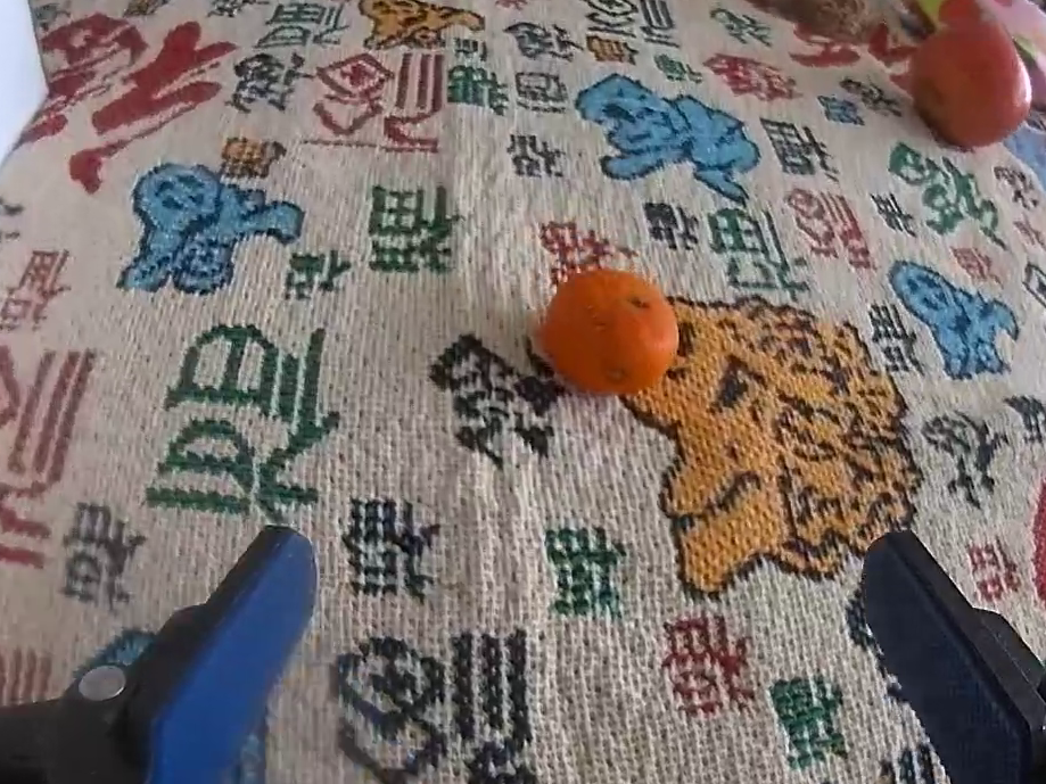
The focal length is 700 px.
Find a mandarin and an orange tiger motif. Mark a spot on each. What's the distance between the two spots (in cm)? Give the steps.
Mandarin: pixel (607, 331), depth ≈ 16.7 cm
Orange tiger motif: pixel (774, 439), depth ≈ 18.2 cm
Offset in the image plane ≈ 5.4 cm
Depth offset = 18.2 - 16.7 = 1.5 cm
Straight-line distance = sqrt(offset in the image plane^2 + depth offset^2) = sqrt(5.4^2 + 1.5^2) = 5.6 cm
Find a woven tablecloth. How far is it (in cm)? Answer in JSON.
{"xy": [411, 222], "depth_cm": 20.6}
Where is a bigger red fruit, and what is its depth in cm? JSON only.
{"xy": [970, 82], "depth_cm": 29.3}
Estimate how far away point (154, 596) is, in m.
0.123
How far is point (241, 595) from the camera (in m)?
0.085
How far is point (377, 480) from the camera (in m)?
0.153
